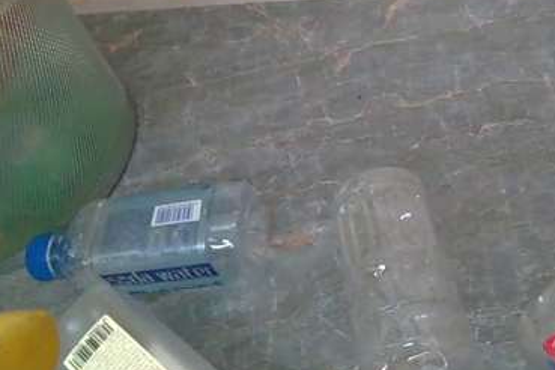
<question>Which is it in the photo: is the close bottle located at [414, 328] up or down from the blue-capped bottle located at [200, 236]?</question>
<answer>Down</answer>
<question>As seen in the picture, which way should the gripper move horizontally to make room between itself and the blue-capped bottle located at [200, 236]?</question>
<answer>Right</answer>
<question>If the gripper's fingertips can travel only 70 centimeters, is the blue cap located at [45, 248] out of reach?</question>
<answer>No</answer>
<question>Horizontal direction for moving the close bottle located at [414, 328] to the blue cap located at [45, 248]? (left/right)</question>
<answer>Left</answer>
